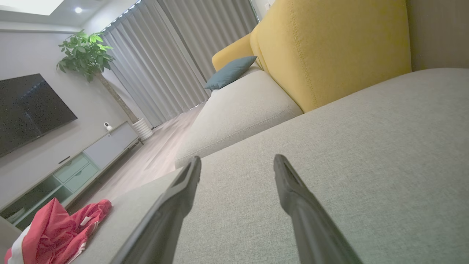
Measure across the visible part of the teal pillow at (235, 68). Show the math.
Physical size: about 52.2 cm
Edges: (209, 89), (252, 56)
Apparent size = sqrt((252 - 209)^2 + (89 - 56)^2) = 54 px
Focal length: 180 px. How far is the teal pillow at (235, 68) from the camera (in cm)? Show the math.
Distance = focal length * physical size / apparent size = 180 * 52.2 / 54 = 174.0 cm
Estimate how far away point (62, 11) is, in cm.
265.8
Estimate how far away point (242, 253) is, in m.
0.220
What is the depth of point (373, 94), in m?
0.378
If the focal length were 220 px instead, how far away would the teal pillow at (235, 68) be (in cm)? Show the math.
Distance = focal length * physical size / apparent size = 220 * 52.2 / 54 = 212.7 cm
